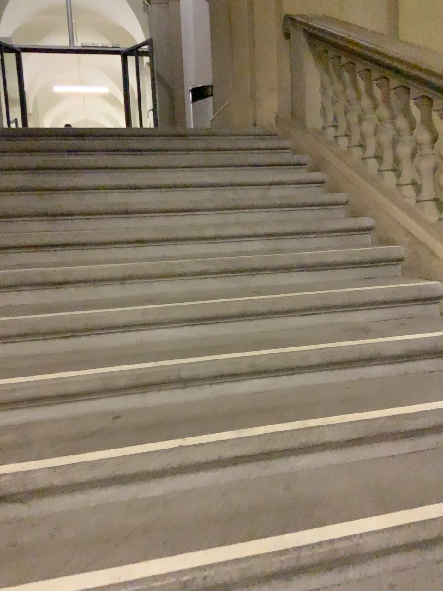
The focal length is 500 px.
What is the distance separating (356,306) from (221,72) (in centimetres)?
299

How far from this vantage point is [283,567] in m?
1.27

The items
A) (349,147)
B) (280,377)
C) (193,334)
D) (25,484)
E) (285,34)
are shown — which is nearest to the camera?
(25,484)

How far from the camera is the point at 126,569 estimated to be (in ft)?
3.89

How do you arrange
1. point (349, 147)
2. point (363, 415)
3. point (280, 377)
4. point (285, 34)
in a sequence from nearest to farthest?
1. point (363, 415)
2. point (280, 377)
3. point (349, 147)
4. point (285, 34)

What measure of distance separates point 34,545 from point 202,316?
109 centimetres

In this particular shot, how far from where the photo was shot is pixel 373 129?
3124 mm

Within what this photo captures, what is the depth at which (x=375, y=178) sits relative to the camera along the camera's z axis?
10.2 feet

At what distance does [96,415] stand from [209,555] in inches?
25.5

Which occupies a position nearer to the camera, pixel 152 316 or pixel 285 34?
pixel 152 316

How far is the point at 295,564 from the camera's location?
1275mm

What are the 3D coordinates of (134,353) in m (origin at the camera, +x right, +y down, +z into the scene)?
(-0.34, 0.22, 1.94)

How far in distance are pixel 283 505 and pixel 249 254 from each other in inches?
56.3

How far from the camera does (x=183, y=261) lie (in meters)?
2.50

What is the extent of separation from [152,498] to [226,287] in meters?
1.08

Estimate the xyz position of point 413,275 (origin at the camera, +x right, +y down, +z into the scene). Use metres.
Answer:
(0.97, -0.10, 2.54)

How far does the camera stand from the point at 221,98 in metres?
4.45

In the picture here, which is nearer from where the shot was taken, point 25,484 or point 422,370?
point 25,484

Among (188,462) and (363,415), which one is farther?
(363,415)

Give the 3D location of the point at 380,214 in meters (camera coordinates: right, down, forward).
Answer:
(0.90, -0.46, 2.85)

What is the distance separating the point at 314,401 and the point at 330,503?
42 cm

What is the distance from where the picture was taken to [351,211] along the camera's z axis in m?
3.10

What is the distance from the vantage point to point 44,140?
371 cm
